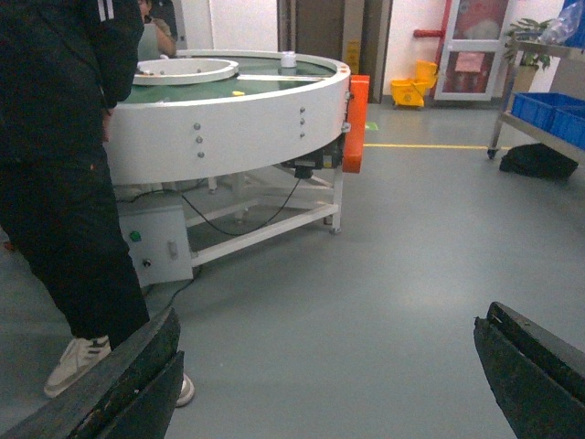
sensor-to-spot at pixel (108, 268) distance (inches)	38.9
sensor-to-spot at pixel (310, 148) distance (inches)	54.7
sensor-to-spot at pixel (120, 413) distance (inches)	2.9
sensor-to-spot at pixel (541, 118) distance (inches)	96.9
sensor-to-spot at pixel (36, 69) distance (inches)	30.8
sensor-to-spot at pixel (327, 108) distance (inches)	55.4
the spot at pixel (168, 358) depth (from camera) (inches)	3.6
